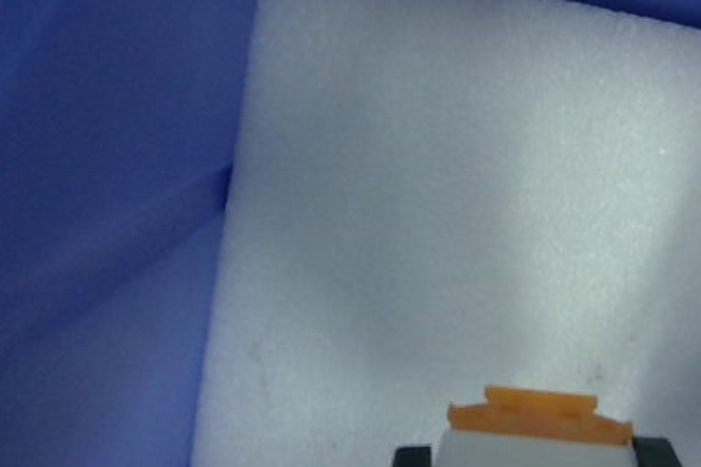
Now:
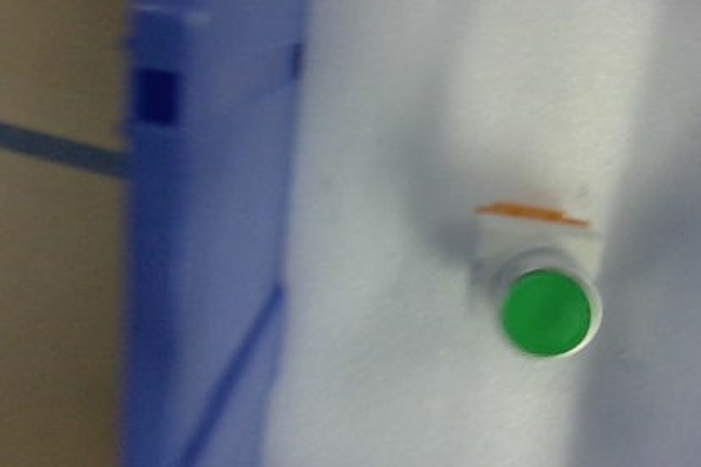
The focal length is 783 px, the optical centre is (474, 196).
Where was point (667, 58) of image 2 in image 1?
out of view
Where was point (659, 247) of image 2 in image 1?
[698, 450]
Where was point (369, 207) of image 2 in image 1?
[312, 380]
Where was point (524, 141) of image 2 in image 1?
[522, 304]
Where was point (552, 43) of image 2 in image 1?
[566, 178]
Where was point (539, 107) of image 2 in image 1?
[544, 261]
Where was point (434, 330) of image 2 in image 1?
out of view
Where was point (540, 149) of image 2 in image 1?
[544, 316]
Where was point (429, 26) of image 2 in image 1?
[400, 149]
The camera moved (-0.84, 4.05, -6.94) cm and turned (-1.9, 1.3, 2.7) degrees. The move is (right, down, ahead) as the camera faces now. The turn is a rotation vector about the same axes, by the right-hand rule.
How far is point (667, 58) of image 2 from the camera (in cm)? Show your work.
Same point in image 1: out of view, so can't triangulate
Depth ≈ 27.0 cm
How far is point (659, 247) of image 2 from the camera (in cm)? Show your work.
Same point in image 1: (698, 450)
Lens distortion: small
Without the rotation = (698, 450) rotated by (1.9, -1.3, -2.7) degrees = (688, 410)
Shift in y = 410 - 247 = 163 px
Pixels from centre = 410 - 196 = 214 px
Depth = (focal length × move down - pixels from centre × move ahead) / shift = (783 × 4.05 - 214 × (-6.94)) / 163 = (3171.15 - (-1485.16)) / 163 = 4656.31 / 163 = 28.6 cm
